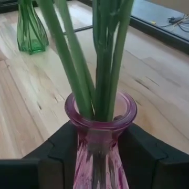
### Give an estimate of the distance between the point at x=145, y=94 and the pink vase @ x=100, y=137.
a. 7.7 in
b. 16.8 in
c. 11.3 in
a

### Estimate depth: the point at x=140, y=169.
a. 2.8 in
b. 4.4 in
a

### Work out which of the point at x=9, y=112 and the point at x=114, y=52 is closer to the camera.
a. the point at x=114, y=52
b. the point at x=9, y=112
a

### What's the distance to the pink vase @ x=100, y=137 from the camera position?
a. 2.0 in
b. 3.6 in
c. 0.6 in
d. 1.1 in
b

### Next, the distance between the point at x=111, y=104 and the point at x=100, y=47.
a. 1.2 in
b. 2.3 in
a

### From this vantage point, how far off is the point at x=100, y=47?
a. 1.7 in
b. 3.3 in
b

